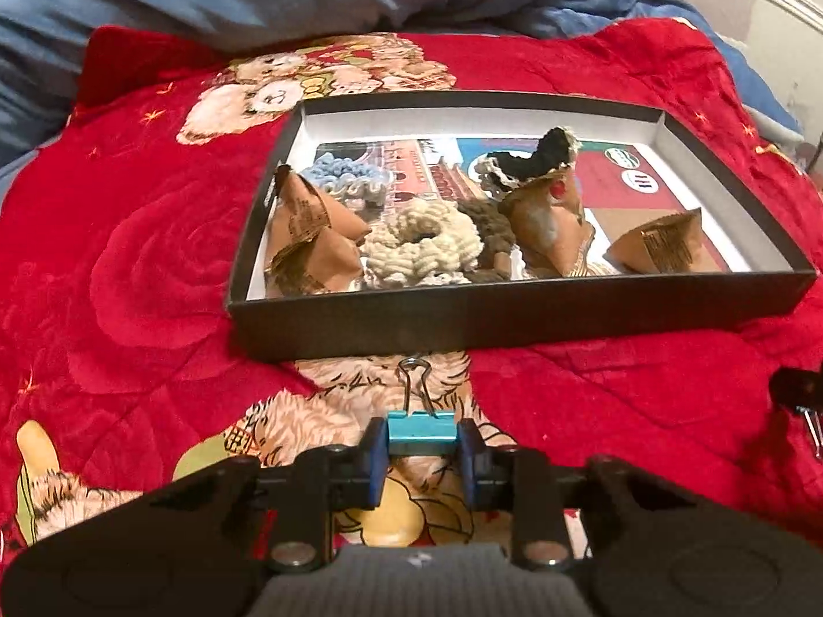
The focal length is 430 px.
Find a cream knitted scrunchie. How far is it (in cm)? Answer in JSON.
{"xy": [430, 237], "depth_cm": 18.4}
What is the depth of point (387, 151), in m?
0.295
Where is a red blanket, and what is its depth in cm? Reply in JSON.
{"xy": [95, 326], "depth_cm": 18.9}
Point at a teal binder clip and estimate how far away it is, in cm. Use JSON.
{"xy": [420, 433], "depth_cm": 14.1}
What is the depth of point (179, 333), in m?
0.194
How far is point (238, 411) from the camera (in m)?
0.172
